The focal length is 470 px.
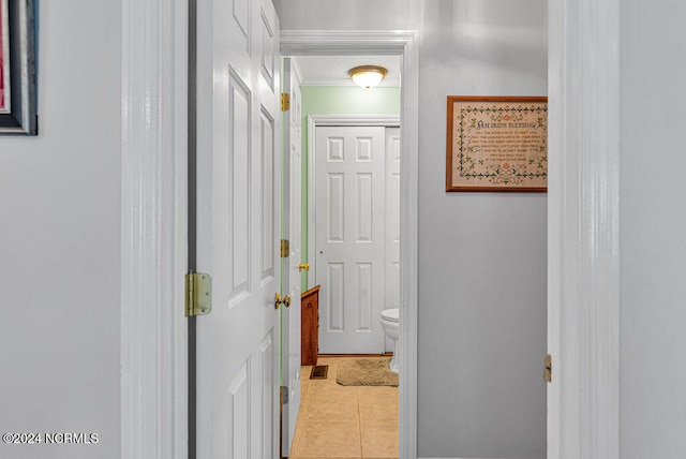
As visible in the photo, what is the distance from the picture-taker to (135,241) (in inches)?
35.4

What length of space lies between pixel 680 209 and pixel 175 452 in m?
1.06

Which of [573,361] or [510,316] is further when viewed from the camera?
[510,316]

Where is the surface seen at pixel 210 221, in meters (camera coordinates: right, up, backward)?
(-0.29, 0.02, -1.02)

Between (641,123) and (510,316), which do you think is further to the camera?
(510,316)

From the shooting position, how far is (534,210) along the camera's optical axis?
2.14 metres

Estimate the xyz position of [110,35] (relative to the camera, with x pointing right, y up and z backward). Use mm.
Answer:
(-450, 375, -917)

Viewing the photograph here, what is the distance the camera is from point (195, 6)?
1035 mm

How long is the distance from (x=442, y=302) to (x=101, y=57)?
5.49 feet

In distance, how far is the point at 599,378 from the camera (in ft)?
2.82

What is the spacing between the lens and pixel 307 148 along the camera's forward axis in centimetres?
412

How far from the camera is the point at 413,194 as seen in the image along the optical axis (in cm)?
213

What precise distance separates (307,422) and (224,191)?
2134mm

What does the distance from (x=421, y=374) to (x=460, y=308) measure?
0.35 meters

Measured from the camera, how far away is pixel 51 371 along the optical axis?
0.92 m

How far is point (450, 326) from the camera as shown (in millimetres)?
2145

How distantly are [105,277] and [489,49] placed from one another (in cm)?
187

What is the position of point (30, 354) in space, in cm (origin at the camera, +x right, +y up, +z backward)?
(-60, -24, -91)

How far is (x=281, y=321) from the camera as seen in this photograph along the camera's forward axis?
231 cm

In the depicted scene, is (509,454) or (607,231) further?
(509,454)

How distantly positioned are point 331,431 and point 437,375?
925 millimetres

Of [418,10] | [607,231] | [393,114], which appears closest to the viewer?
[607,231]

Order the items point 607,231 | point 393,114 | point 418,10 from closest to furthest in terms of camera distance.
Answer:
point 607,231, point 418,10, point 393,114
